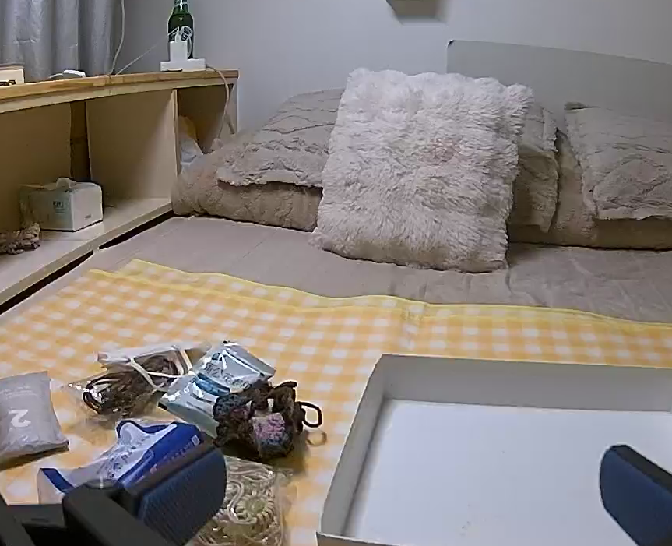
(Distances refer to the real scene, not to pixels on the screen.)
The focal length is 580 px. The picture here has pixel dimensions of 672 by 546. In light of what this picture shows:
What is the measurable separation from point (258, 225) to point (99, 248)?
0.339 meters

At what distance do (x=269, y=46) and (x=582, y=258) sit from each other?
3.174 ft

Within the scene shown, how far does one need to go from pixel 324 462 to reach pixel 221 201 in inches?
31.88

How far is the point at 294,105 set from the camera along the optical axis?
1.303m

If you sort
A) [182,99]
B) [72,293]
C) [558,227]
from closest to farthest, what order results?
[72,293], [558,227], [182,99]

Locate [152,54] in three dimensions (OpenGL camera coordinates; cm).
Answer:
(-53.5, 61.8, -151.2)

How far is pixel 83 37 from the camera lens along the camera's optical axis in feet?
4.291

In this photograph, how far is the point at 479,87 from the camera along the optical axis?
0.997m

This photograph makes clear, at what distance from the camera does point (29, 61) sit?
44.03 inches

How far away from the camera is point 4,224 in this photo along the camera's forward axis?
40.16 inches

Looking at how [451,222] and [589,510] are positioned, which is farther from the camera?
[451,222]

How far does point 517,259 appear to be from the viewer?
3.335ft

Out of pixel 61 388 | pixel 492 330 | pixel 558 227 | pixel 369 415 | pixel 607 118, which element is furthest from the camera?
pixel 607 118

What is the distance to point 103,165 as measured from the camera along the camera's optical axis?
4.202 ft

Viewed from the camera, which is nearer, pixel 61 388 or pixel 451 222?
pixel 61 388

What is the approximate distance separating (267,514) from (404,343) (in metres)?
0.360

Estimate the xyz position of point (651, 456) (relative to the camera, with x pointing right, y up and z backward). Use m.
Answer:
(0.281, -0.165, -0.448)

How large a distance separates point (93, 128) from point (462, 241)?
2.942 ft

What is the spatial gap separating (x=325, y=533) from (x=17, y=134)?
1030 mm

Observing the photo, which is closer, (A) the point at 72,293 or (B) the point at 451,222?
(A) the point at 72,293

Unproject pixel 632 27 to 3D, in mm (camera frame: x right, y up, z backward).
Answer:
(721, 635, -1228)

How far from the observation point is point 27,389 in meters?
0.511

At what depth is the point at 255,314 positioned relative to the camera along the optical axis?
2.575ft
